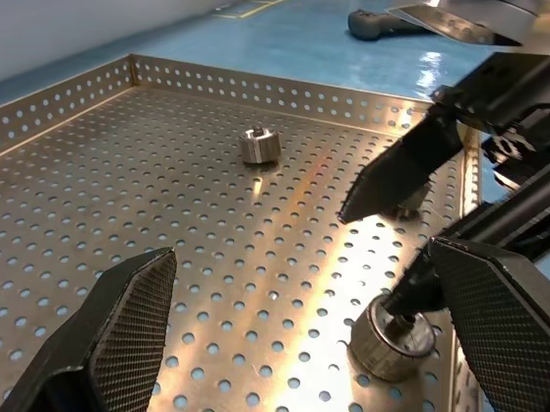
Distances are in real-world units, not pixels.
How far does the spot at (163, 386) sit from the spot at (279, 292)? Roughly is fine.
=> 8 cm
The spot at (163, 386) is how far from the camera? Roughly is fine.
=> 18 cm
Which of the spot at (279, 292) or the spot at (150, 325) is the shorter distance from the camera?
=> the spot at (150, 325)
Estimate how far from the lens the spot at (24, 299) is. Roughly is fine.
=> 22 cm
Now find how far the spot at (238, 269) is from the spot at (357, 203). Roughly is fine.
=> 8 cm
Is the spot at (425, 223) out past 61 cm from the camera?
=> no
